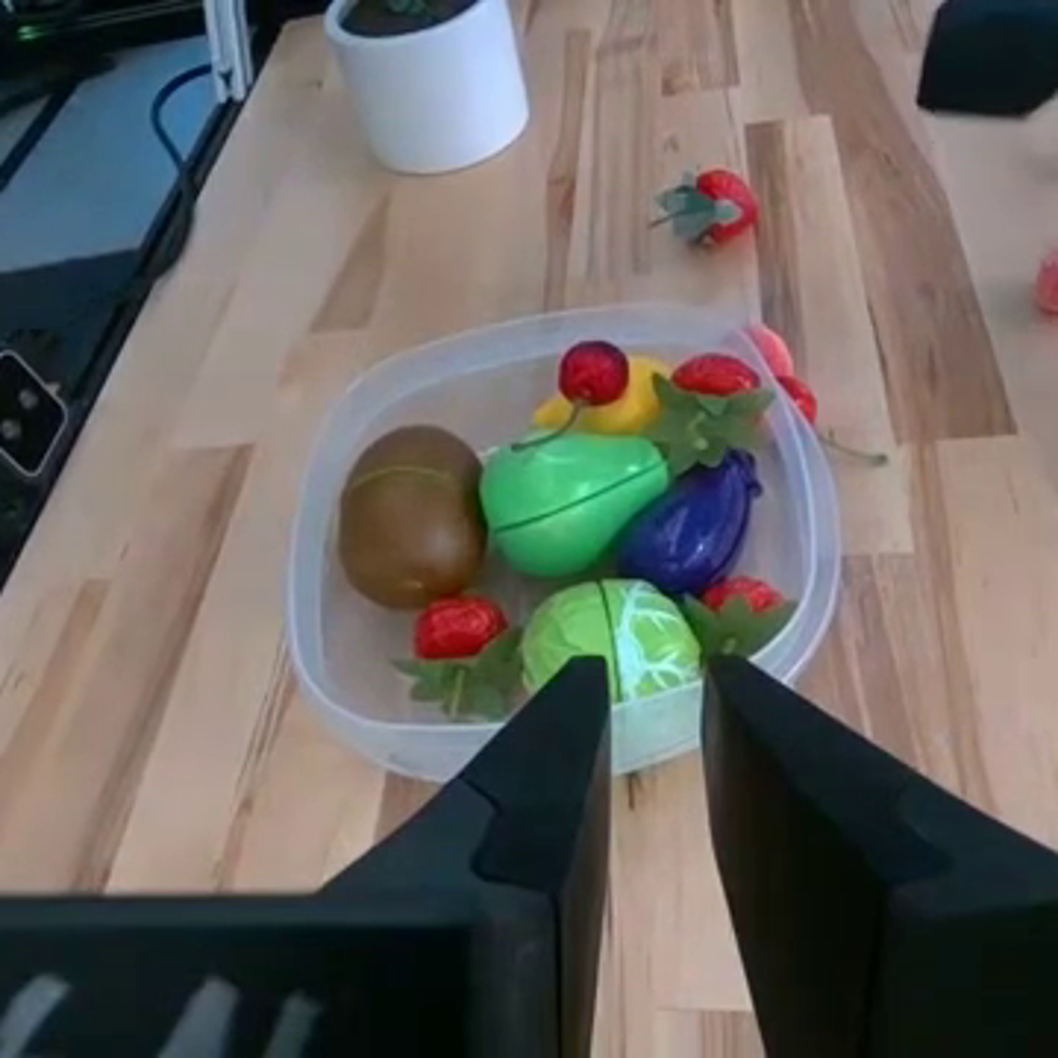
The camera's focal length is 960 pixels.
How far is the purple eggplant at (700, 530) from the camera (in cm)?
28.7
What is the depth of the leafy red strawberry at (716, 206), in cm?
42.4
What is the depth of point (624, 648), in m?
0.258
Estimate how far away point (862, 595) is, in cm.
31.8
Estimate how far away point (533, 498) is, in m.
0.291
